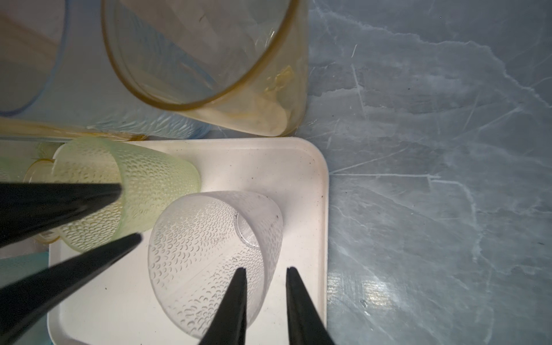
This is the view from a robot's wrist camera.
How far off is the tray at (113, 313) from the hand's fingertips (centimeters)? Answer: Roughly 29.3cm.
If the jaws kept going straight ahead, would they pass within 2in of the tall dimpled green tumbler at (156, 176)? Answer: No.
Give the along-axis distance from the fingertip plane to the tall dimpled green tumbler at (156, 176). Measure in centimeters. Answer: Roughly 7.1cm.
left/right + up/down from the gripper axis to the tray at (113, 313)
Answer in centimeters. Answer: 20.4cm left; 19.1cm down.
